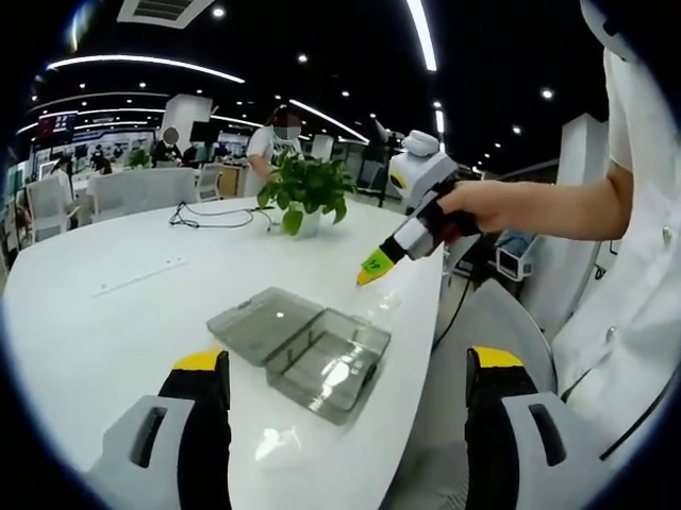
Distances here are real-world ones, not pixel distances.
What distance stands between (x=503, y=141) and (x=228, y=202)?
17.759 feet

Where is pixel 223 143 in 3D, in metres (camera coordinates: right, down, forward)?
(-3.125, -2.836, 4.663)

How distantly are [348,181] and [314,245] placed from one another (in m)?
0.260

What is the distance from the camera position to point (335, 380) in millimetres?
276

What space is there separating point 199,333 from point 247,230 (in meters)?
0.530

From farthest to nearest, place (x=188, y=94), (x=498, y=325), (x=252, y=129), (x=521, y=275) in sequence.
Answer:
1. (x=252, y=129)
2. (x=188, y=94)
3. (x=521, y=275)
4. (x=498, y=325)

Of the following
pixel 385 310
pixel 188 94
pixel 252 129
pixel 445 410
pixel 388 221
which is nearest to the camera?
pixel 445 410

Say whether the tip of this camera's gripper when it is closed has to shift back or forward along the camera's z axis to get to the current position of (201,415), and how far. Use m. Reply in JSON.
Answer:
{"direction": "back", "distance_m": 0.068}

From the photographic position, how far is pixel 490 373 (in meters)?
0.071

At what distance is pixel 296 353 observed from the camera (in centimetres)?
29.6

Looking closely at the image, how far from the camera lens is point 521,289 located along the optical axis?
2109 mm

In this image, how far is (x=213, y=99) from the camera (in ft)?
13.036

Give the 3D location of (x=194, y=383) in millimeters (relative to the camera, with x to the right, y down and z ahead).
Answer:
(-59, 50, 62)

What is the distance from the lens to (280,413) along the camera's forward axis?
0.208m

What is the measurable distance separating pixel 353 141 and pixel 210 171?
153.05 inches

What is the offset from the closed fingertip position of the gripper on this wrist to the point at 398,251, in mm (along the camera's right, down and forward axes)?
(53, -61, 118)

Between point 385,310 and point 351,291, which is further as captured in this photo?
point 351,291

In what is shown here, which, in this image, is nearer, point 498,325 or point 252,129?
point 498,325

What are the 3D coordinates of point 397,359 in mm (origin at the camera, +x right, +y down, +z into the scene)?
(87, 176, 338)

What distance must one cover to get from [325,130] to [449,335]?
6014 millimetres

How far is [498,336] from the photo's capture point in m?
0.268

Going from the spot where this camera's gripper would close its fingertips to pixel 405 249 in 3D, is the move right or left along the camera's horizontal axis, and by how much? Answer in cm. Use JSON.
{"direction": "right", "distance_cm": 6.0}

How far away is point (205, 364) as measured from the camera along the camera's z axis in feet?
0.246

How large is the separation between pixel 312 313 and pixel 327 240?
18.95 inches

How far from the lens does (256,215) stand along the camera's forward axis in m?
0.966

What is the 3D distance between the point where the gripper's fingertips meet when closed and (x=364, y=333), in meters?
0.239

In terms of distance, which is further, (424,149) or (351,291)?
(351,291)
